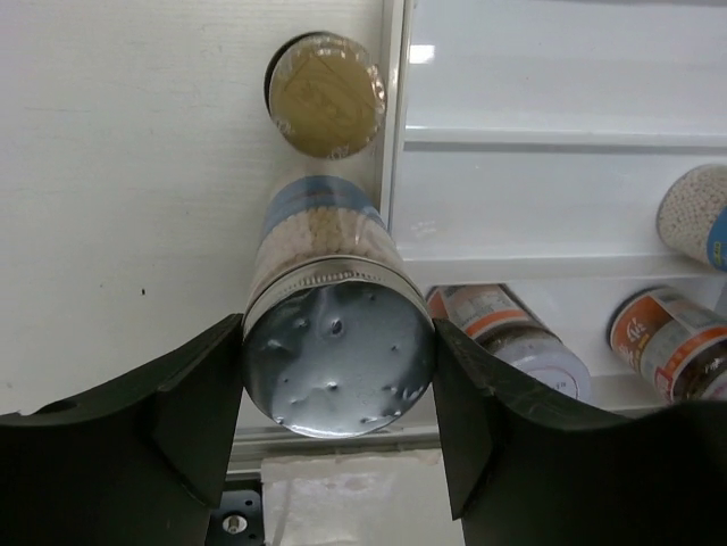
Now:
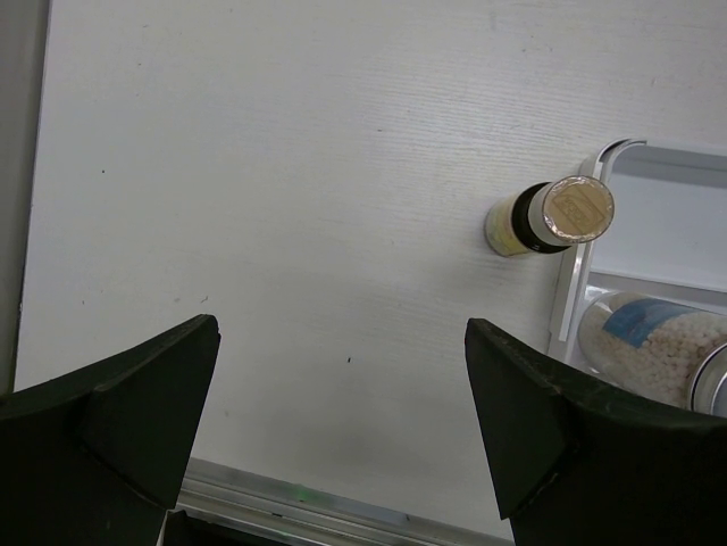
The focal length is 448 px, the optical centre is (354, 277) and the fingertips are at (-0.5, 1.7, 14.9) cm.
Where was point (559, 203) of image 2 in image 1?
[296, 94]
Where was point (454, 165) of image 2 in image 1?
out of view
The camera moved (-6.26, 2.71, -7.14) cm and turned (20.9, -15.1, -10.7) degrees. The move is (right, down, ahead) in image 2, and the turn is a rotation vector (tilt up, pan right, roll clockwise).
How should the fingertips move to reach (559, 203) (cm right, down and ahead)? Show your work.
Match in image 1: (296, 94)
Lens distortion: small
Corrected for the turn = (296, 94) rotated by (-20.9, 15.1, 10.7) degrees = (433, 270)
Parallax in x = 433 − 559 = -126 px
Pixels from centre = 433 − 354 = 79 px
Depth = (focal length × move right − pixels from centre × move ahead) ÷ parallax = (448 × (-6.26) − 79 × (-7.14)) ÷ (-126) = (-2804.48 − (-564.06)) ÷ (-126) = -2240.42 ÷ (-126) = 17.8 cm
Right of the camera = (x − centre x) × depth ÷ focal length = (559 − 354) × 17.8 ÷ 448 = 8.1 cm
Down from the camera = (y − centre y) × depth ÷ focal length = (203 − 277) × 17.8 ÷ 448 = -2.9 cm
Offset = (right, down, depth) − fingertips = (8.1, -2.9, 17.8) − (-0.5, 1.7, 14.9) = (8.6, -4.6, 2.9) cm
Between the fingers? no
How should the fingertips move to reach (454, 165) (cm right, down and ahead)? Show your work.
Match in image 1: out of view, so can't triangulate
Depth ≈ 33.2 cm
Right of the camera = (x − centre x) × depth ÷ focal length = (454 − 354) × 33.2 ÷ 448 = 7.4 cm
Down from the camera = (y − centre y) × depth ÷ focal length = (165 − 277) × 33.2 ÷ 448 = -8.3 cm
Offset = (right, down, depth) − fingertips = (7.4, -8.3, 33.2) − (-0.5, 1.7, 14.9) = (7.9, -10.0, 18.3) cm
Between the fingers? no
